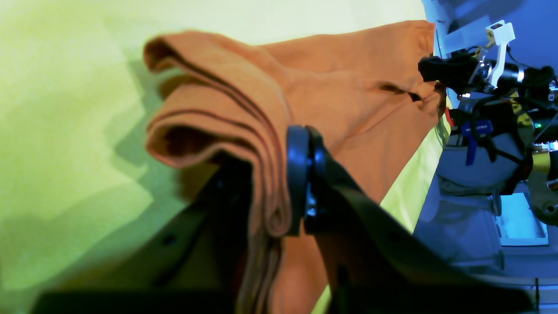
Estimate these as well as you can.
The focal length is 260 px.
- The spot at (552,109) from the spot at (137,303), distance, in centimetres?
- Approximately 61.0 centimeters.
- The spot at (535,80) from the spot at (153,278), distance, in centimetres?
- Approximately 61.1 centimeters.
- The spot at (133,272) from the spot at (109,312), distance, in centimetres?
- Approximately 1.7 centimeters.
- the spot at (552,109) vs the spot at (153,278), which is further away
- It's the spot at (552,109).
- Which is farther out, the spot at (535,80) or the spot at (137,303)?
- I'd go with the spot at (535,80).
